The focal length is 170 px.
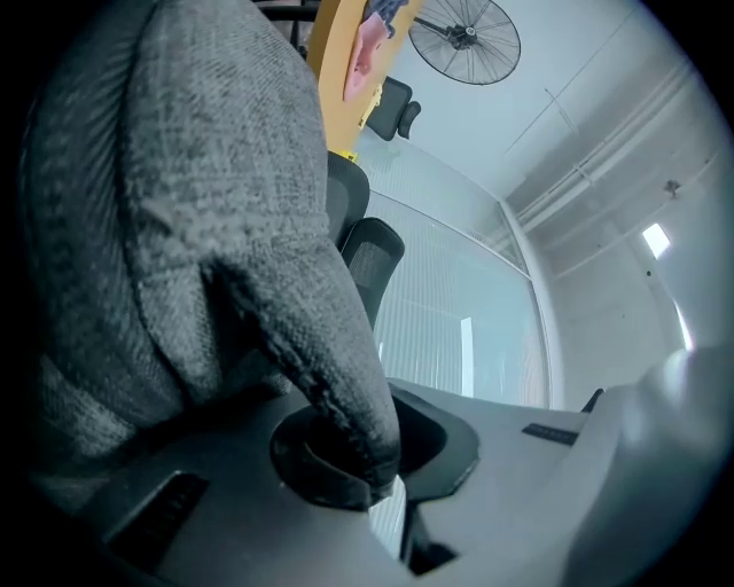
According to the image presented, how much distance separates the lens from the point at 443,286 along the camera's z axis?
0.753 metres

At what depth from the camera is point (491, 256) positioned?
1.032 m

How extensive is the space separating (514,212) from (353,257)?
2597 mm

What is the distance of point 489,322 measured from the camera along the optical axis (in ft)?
2.582

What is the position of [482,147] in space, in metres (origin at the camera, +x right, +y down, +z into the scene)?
(1.199, -1.531, 1.305)

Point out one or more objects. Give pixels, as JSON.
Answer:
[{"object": "bag", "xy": [194, 228]}]

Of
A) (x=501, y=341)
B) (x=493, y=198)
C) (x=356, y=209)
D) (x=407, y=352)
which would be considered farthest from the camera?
(x=493, y=198)

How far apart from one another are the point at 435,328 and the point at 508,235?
1452 mm

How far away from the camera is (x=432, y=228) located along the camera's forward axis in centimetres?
88.4

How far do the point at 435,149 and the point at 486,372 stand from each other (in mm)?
1963

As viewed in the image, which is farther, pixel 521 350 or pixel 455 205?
pixel 455 205

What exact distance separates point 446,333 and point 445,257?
0.393 m

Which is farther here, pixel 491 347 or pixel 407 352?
pixel 491 347

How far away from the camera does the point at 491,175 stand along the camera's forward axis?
1.551 metres

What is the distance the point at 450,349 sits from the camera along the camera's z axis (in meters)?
0.643

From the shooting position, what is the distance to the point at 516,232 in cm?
146.0

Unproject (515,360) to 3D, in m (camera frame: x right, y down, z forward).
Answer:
(0.835, 0.389, 0.771)

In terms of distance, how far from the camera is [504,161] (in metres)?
1.377
